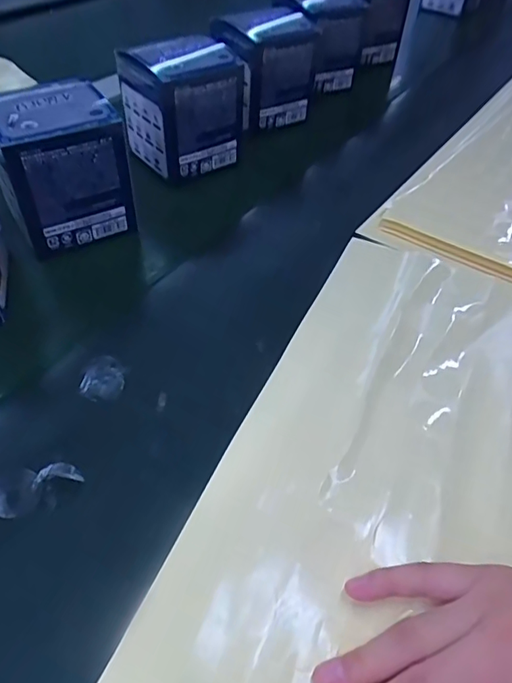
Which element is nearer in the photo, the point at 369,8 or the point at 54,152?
the point at 54,152

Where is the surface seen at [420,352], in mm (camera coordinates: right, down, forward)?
(108, 7, 326)

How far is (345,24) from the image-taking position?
1.787 ft

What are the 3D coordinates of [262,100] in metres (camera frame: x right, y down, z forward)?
(0.007, -0.242, 0.502)

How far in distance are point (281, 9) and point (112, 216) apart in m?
0.34

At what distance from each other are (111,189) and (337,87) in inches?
14.54

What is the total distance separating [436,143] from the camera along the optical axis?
82.8 cm

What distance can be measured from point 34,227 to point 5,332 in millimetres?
80

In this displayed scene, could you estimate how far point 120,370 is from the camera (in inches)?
11.85

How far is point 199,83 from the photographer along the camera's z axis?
401 mm

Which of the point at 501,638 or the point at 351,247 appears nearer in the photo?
the point at 501,638

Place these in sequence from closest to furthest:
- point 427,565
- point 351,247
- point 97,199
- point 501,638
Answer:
1. point 501,638
2. point 427,565
3. point 97,199
4. point 351,247

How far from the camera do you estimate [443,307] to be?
0.35 m

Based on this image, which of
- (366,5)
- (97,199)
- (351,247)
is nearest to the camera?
(97,199)

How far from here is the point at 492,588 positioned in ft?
0.65

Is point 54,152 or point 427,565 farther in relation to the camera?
point 54,152

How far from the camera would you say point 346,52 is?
1.911 ft

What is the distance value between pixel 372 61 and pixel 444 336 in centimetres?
49.0

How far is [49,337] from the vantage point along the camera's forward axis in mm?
398

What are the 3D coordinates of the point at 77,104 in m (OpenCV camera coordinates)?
(-0.123, -0.164, 0.345)

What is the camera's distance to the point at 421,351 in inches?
12.85

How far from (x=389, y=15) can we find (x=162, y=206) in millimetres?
387

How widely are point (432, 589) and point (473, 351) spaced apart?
0.558 feet
